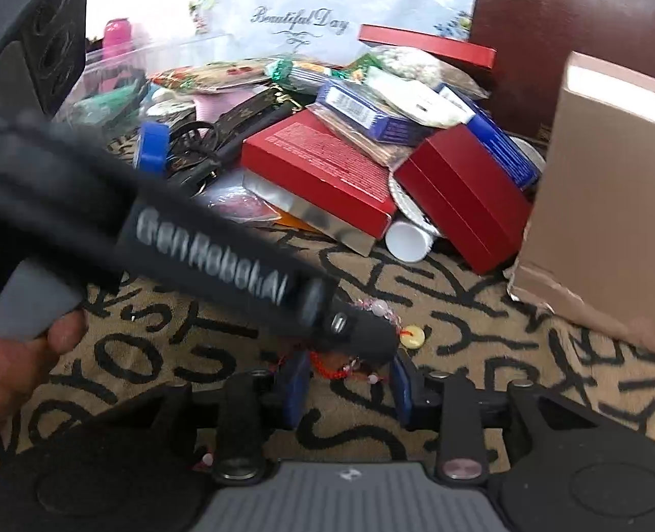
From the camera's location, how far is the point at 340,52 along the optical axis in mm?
445

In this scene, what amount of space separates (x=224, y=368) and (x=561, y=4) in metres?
0.452

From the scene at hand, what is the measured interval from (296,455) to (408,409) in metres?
0.059

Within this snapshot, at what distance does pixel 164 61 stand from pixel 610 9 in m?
0.572

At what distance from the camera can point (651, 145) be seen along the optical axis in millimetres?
103

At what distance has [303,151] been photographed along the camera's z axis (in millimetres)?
224

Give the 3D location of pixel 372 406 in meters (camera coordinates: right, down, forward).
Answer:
(0.018, 0.057, 0.145)

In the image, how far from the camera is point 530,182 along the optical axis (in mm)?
250

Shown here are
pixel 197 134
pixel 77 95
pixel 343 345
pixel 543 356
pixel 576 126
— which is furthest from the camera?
pixel 77 95

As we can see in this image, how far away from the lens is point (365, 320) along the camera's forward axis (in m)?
0.106

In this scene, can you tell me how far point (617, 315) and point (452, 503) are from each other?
0.170m

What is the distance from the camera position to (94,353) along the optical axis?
0.162 m

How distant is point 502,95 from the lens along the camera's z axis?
0.372 m

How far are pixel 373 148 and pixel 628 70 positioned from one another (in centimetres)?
28.9

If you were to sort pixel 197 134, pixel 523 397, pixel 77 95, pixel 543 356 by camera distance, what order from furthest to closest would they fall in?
pixel 77 95 → pixel 197 134 → pixel 543 356 → pixel 523 397

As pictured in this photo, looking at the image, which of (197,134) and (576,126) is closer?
(576,126)

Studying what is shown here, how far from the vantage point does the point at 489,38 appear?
342 millimetres

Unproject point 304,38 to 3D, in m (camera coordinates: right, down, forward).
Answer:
(-0.037, -0.316, 0.461)

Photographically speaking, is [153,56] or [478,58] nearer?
[478,58]

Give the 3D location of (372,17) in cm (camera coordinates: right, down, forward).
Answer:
(5.1, -30.9, 39.7)

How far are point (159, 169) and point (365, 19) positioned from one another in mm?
337

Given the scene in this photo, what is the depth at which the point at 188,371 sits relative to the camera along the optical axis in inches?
6.23
